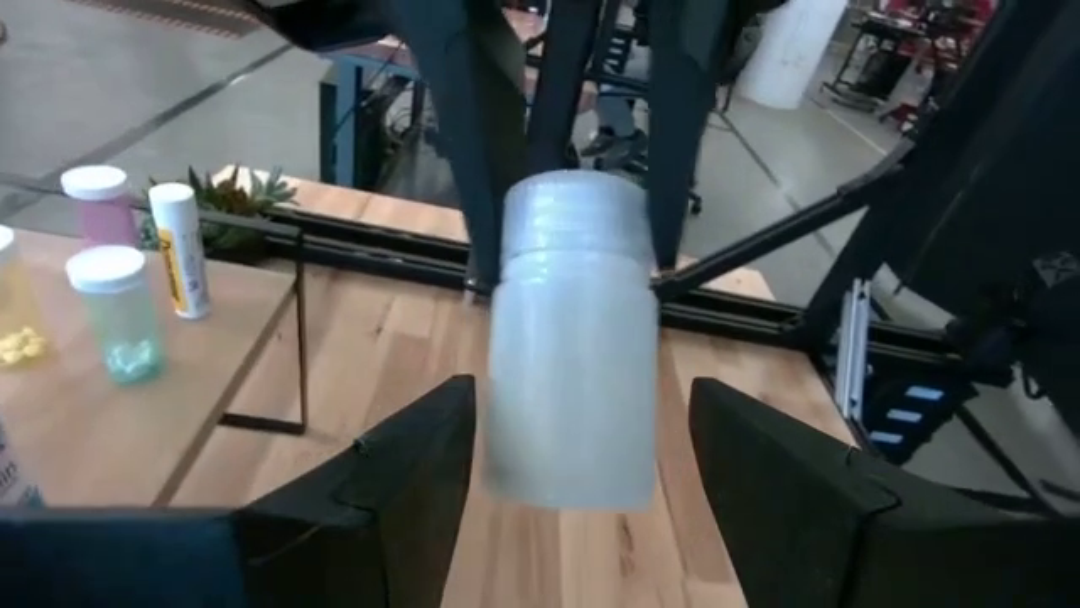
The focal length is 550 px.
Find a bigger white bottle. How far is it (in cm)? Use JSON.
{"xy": [576, 328], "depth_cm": 9.8}
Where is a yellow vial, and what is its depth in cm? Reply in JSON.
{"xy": [21, 320], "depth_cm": 25.0}
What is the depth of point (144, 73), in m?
3.013
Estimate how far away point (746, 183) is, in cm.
345.8
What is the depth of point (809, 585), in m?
0.069
